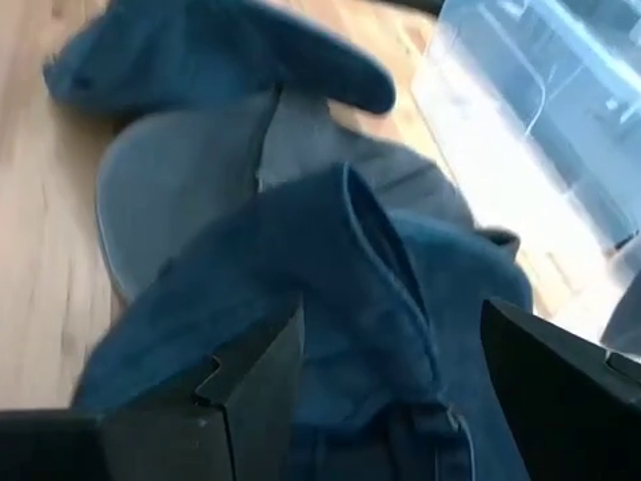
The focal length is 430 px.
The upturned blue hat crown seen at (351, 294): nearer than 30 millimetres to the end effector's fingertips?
nope
